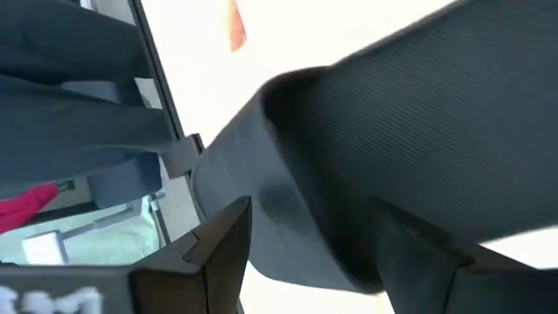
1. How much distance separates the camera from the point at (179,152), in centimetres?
Around 25.0cm.
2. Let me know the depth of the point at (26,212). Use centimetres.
About 95.5cm from the camera.
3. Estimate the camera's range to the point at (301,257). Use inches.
Looks like 4.9in.
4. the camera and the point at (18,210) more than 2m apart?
no
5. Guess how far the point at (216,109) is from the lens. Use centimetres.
Estimated at 22.1cm.
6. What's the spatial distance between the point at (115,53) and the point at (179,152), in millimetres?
It's about 556mm.
